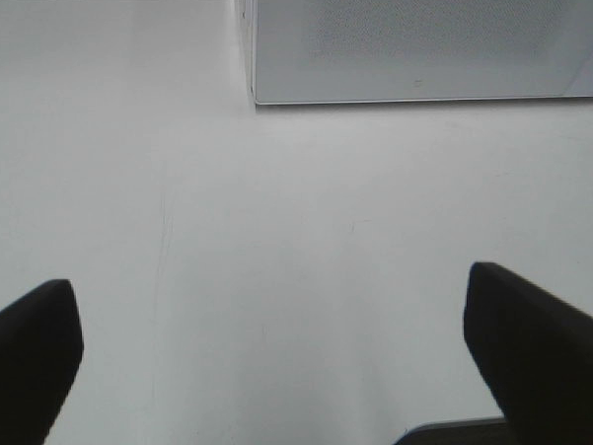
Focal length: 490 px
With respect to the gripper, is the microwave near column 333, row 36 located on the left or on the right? Hmm, right.
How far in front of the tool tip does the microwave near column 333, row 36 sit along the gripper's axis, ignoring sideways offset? 38.3 cm or so.
